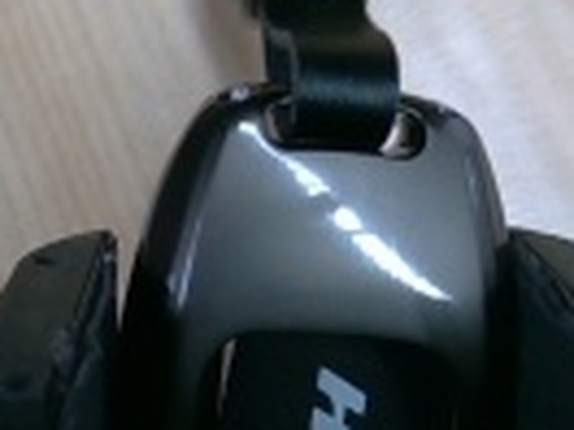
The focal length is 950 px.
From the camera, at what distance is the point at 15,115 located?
134mm

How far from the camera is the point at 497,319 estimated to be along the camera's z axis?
0.282 ft

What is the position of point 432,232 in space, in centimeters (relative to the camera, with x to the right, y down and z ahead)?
(1.3, 0.2, 8.4)

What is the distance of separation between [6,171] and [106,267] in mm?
51

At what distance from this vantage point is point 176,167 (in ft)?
0.277

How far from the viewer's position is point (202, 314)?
0.082 meters

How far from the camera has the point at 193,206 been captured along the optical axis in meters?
0.082

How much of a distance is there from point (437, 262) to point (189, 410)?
0.083 feet

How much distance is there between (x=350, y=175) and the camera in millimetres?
83

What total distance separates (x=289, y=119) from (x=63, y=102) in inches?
2.40

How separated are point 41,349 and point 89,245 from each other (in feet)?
0.065

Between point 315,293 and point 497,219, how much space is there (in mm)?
20

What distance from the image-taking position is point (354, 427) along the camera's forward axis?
0.083 meters

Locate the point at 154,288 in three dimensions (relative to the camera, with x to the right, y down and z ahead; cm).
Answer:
(-1.2, 0.7, 8.4)

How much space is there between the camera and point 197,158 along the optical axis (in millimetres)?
83

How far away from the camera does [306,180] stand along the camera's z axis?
8.3cm

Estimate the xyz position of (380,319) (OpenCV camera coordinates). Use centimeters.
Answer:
(0.8, 0.9, 8.3)
